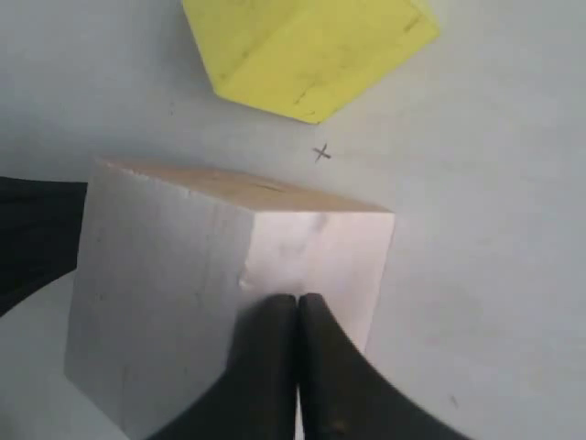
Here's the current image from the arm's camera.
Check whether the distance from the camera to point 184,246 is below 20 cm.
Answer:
yes
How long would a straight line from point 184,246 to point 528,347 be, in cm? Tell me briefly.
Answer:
The distance separating point 184,246 and point 528,347 is roughly 11.3 cm.
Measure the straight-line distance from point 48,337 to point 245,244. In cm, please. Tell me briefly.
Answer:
The real-world distance between point 48,337 and point 245,244 is approximately 29.6 cm.
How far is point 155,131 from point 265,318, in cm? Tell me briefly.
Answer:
The Euclidean distance from point 155,131 to point 265,318 measures 19.0 cm.
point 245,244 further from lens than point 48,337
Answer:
no
